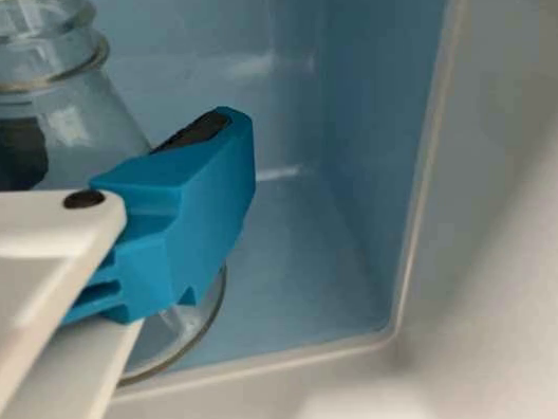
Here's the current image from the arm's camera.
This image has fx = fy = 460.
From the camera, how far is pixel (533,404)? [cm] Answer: 11.1 centimeters.
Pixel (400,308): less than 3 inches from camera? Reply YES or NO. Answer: NO.
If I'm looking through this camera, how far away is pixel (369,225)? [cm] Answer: 21.6 centimeters.
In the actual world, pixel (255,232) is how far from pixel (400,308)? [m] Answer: 0.098 meters.
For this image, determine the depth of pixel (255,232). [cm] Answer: 26.0 centimeters.
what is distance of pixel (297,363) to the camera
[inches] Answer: 7.8 inches.
